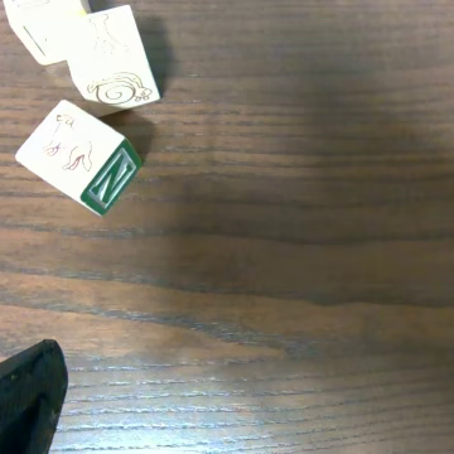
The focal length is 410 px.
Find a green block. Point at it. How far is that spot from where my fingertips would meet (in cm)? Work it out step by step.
Where the fingertips would meet: pixel (259, 375), depth ≈ 9.5 cm
Green block: pixel (116, 174), depth ≈ 16.8 cm
Forward = object depth - fingertip depth = 16.8 - 9.5 = 7.3 cm
Right of the fingertips ≈ -5.9 cm
Down from the fingertips ≈ -5.6 cm
Straight-line distance = √(forward² + right² + down²) = √(7.3² + (-5.9)² + (-5.6)²) = 10.9 cm
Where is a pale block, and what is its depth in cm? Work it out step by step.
Position in the image: (107, 62)
Edges: (71, 74), (144, 50)
Span in the image = √((144 - 71)² + (74 - 50)²) = 77 px
Actual span ≈ 3.0 cm
Depth = focal length · actual span / span in the image = 410 · 3.0 / 77 = 16.0 cm
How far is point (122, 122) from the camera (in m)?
0.19
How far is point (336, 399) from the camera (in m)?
0.17
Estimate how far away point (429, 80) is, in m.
0.20
